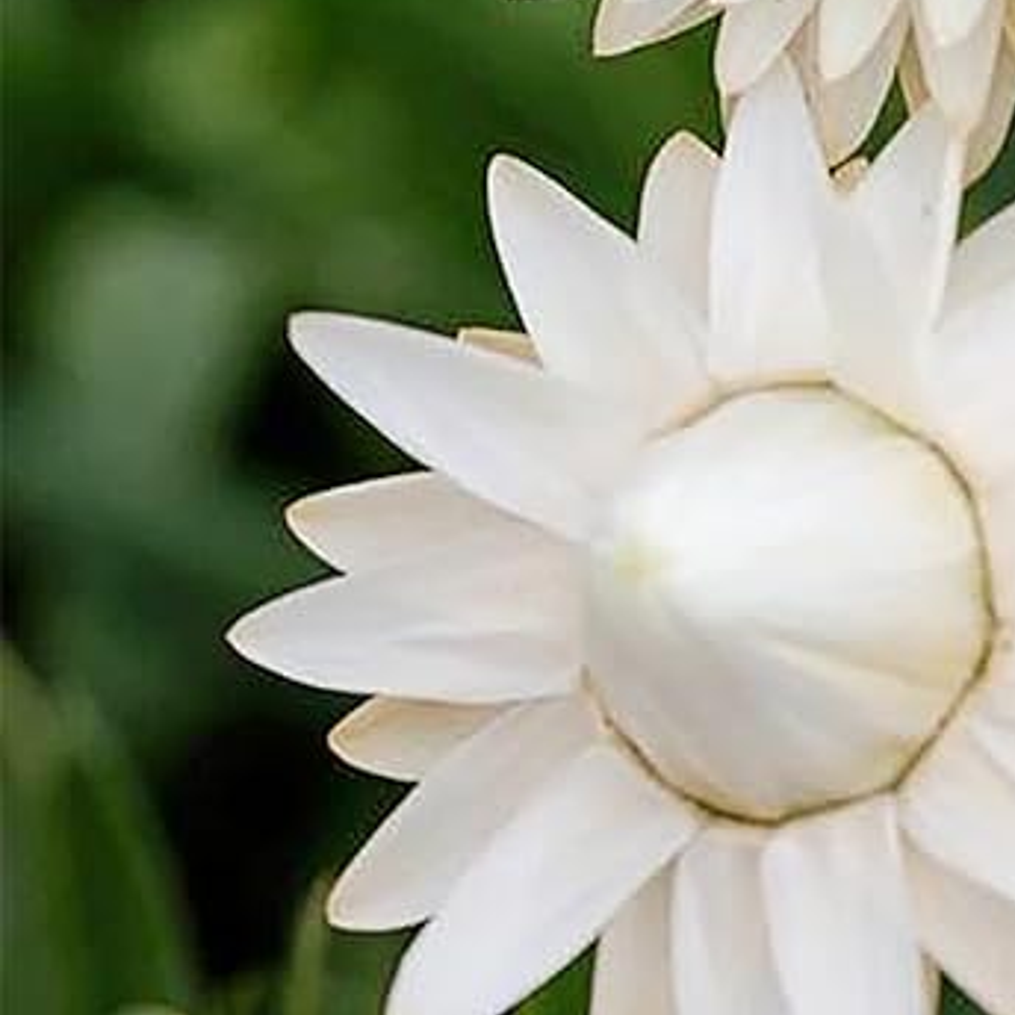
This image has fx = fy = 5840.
**The white petal at x=476, y=417 and the white bud at x=786, y=603: distance?**
0.6 inches

**How far away does pixel x=562, y=311 sit from the point where this was shot?
A) 39.6 inches B) 8.5 inches C) 23.8 inches D) 14.2 inches**
B

**Let me know the depth of the white bud.
A) 2.1 inches B) 15.8 inches C) 8.1 inches D) 4.1 inches**
C

**distance camera the white petal at x=476, y=417
A) 34.2 inches B) 8.4 inches C) 17.0 inches D) 68.8 inches**
B

**how far away is pixel x=907, y=739 from the camera in this shot
A) 8.2 inches B) 5.1 inches**
A

